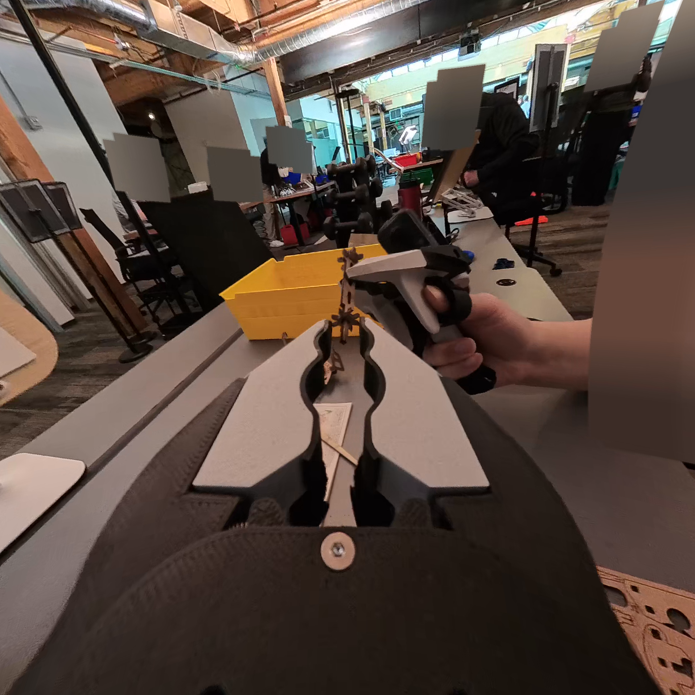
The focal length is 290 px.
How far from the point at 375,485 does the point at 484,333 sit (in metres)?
0.203

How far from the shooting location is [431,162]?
11.240 feet

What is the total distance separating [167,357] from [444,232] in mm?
1019

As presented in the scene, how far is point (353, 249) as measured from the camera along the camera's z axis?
18.6 cm

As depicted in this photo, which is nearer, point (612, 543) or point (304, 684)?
point (304, 684)

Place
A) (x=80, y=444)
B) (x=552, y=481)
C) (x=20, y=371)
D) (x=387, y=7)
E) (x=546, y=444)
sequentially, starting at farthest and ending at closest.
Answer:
1. (x=387, y=7)
2. (x=80, y=444)
3. (x=20, y=371)
4. (x=546, y=444)
5. (x=552, y=481)

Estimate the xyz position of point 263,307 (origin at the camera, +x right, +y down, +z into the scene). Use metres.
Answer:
(-0.147, -0.069, 0.510)

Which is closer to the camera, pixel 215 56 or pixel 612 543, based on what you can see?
pixel 612 543

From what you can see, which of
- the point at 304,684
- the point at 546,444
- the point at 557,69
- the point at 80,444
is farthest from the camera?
the point at 557,69

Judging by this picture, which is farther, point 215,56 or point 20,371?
point 215,56

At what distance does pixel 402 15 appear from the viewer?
14.352ft

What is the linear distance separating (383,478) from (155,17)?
5531mm

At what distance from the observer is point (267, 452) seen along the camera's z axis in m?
0.071

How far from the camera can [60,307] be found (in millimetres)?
3357

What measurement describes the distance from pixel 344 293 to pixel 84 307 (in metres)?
5.129

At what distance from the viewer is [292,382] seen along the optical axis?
0.094 meters

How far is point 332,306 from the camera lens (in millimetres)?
477

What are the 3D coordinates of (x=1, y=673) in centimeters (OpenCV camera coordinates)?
(-24.1, 22.7, 20.3)

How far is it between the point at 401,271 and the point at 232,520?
0.167 metres

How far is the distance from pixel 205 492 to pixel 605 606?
0.075 m

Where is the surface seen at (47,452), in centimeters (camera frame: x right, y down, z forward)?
(-41.0, 14.3, 39.9)

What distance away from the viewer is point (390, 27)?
4486 millimetres

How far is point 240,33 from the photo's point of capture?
4695 millimetres
